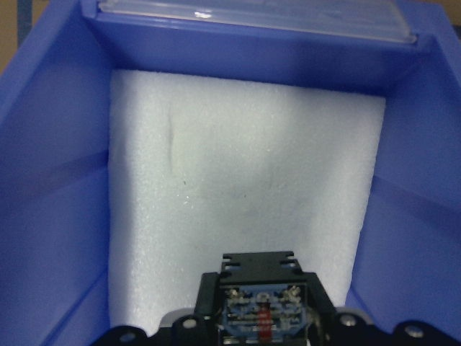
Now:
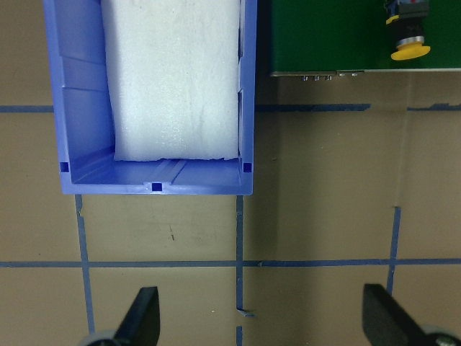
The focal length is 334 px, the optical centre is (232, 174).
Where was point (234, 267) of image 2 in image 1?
out of view
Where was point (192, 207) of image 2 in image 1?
out of view
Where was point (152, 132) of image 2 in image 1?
out of view
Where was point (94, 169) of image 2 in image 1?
out of view
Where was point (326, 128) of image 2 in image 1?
out of view
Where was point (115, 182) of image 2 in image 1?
out of view
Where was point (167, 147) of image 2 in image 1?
out of view
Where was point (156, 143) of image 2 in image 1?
out of view
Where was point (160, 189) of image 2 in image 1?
out of view
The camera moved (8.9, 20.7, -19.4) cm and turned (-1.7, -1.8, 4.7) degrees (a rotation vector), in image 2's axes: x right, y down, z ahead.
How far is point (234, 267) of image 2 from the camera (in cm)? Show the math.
Same point in image 1: out of view, so can't triangulate
Depth by eye ≈ 52.4 cm
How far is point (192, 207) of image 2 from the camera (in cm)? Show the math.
Same point in image 1: out of view, so can't triangulate
Depth by eye ≈ 50.2 cm
